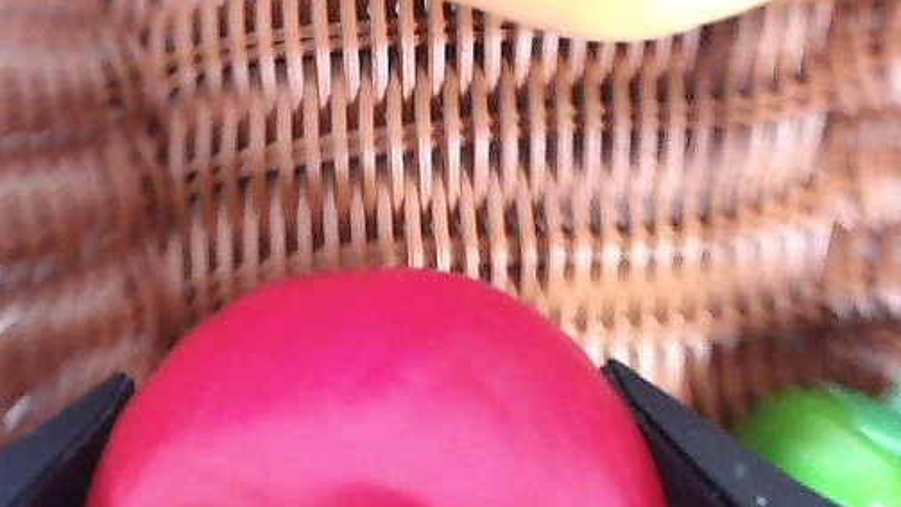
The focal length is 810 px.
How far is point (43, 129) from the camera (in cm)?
13.8
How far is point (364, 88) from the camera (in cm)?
16.1
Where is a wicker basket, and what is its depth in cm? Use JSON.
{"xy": [108, 83], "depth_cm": 15.2}
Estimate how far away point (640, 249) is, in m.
0.167
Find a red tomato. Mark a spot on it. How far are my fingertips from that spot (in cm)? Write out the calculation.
Where the fingertips would meet: at (376, 391), depth ≈ 12.3 cm
Red tomato: at (382, 446), depth ≈ 8.4 cm
Forward = object depth − fingertip depth = 8.4 − 12.3 = -3.9 cm
Right of the fingertips ≈ 0.0 cm
Down from the fingertips ≈ -0.4 cm
Total distance = √(forward² + right² + down²) = √((-3.9)² + 0.0² + (-0.4)²) = 3.9 cm
